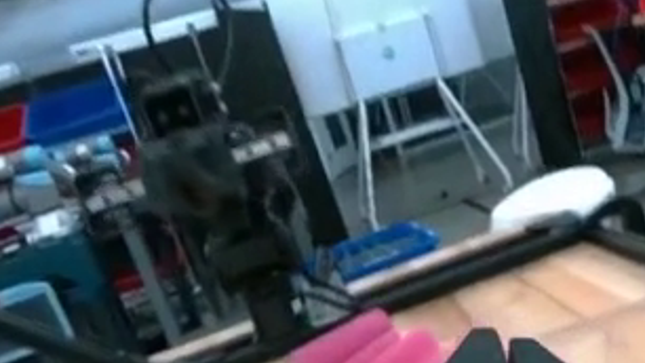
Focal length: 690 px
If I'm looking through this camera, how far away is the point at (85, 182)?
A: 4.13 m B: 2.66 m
B
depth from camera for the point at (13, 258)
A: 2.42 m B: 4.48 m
A
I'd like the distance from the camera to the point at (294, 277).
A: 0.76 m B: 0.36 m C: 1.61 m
A
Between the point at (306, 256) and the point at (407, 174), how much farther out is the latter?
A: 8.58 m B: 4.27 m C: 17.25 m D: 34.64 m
B
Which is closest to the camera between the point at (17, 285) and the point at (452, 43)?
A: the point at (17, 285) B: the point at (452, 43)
A
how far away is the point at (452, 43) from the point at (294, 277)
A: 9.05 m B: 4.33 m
B
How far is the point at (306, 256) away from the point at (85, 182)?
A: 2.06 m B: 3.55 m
A
